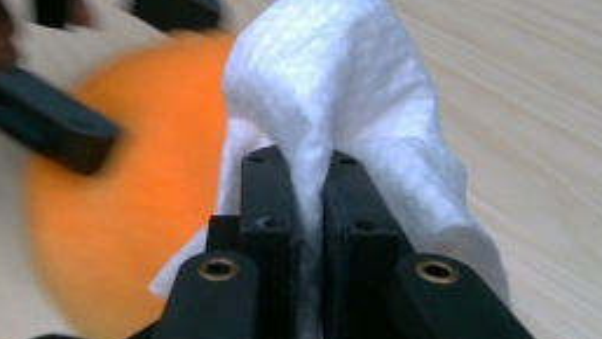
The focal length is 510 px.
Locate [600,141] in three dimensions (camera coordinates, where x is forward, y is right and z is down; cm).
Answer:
(24.1, 13.2, -1.3)

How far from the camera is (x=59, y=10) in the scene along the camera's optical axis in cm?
19.7

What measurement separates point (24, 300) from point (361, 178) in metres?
0.176

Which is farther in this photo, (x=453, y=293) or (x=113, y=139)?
(x=113, y=139)

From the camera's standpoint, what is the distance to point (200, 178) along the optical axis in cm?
11.2

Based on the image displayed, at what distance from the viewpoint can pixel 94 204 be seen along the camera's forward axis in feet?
0.430

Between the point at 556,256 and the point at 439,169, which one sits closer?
the point at 439,169

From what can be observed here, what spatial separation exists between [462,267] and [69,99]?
4.36 inches

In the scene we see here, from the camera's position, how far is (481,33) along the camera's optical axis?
30.3 centimetres

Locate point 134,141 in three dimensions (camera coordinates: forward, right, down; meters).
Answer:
(0.127, -0.043, -0.007)

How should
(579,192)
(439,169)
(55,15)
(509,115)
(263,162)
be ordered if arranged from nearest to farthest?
(263,162), (439,169), (55,15), (579,192), (509,115)

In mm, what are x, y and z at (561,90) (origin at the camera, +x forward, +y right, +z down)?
(265, 127, -40)

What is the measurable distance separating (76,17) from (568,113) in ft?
0.751

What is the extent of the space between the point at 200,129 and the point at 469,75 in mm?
198

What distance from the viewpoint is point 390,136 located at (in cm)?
11.8

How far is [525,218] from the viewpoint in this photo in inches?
8.48

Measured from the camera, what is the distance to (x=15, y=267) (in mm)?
213

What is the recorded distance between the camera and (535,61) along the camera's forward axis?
0.282 meters

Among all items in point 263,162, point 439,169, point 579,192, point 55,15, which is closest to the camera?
point 263,162

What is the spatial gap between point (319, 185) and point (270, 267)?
0.022m

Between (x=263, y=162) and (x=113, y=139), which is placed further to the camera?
(x=113, y=139)

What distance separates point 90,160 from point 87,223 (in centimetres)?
1.7

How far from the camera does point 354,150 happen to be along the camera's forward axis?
11.2 cm
